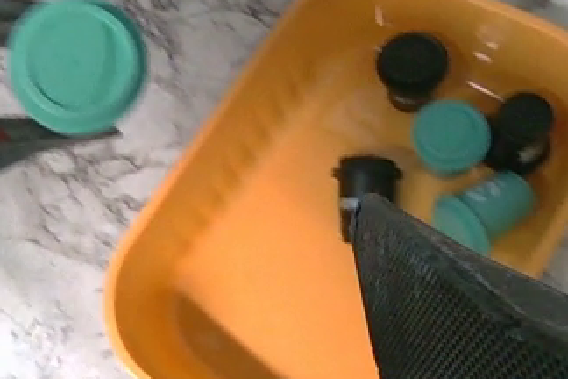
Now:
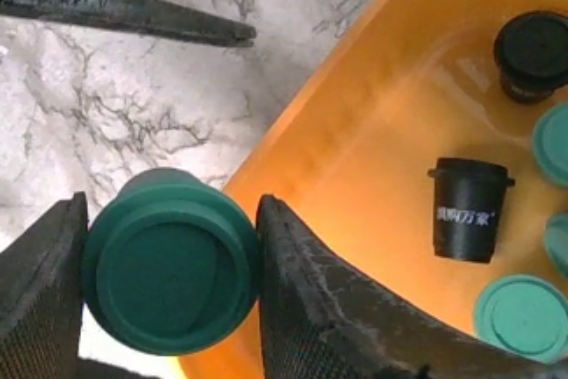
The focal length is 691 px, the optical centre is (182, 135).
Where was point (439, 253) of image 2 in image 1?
[345, 240]
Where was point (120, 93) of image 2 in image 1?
hidden
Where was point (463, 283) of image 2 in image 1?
hidden
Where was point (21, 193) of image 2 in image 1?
out of view
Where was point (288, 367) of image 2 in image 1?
on the gripper
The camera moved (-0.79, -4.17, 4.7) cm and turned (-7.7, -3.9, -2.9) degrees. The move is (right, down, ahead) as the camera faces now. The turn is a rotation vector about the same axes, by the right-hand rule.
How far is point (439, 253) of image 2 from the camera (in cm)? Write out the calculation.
Same point in image 1: (345, 240)
Lens distortion: small
Corrected for the turn = (345, 240) rotated by (7.7, 3.9, 2.9) degrees = (390, 157)
Disparity in y = 157 - 253 = -96 px
Pixels from centre = 157 - 135 = 22 px
Depth = (focal length * move down - pixels from centre * move ahead) / disparity = (691 * (-4.17) - 22 * 4.7) / (-96) = (-2881.47 - 103.4) / (-96) = -2984.87 / (-96) = 31.1 cm
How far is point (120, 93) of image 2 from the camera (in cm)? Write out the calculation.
Same point in image 1: hidden, so can't triangulate
Estimated depth: about 40.4 cm
